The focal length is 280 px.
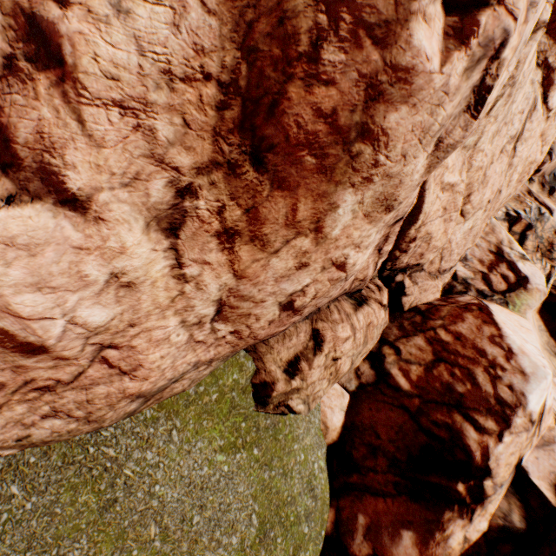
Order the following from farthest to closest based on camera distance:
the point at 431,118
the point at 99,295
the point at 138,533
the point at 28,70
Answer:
the point at 138,533 → the point at 99,295 → the point at 431,118 → the point at 28,70

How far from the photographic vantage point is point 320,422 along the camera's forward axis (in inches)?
182

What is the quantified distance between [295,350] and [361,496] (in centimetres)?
265

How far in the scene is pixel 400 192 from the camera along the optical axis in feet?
7.74

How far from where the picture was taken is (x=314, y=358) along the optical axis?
4004mm

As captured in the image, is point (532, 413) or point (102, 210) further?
point (532, 413)

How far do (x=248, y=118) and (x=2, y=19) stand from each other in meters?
1.38

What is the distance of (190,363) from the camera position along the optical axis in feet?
10.1

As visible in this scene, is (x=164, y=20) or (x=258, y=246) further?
(x=258, y=246)

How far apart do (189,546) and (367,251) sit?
3.97m

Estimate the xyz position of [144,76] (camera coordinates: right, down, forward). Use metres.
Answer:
(-0.79, -1.19, 1.65)

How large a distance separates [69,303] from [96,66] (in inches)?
60.5

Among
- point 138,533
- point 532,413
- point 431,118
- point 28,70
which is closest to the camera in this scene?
point 28,70

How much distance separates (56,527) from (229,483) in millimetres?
1795

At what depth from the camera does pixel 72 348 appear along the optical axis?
7.49ft

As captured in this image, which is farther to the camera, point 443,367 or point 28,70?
point 443,367

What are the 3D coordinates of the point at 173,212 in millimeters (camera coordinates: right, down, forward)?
(-765, -479, 2031)

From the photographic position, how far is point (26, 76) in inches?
62.8

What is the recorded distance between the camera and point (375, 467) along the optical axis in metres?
4.50

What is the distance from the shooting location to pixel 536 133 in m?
6.14

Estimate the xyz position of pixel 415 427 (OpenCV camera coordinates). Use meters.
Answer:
(2.23, 2.43, 4.51)

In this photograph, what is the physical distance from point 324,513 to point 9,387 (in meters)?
4.54

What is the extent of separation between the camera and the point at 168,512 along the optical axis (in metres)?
3.21
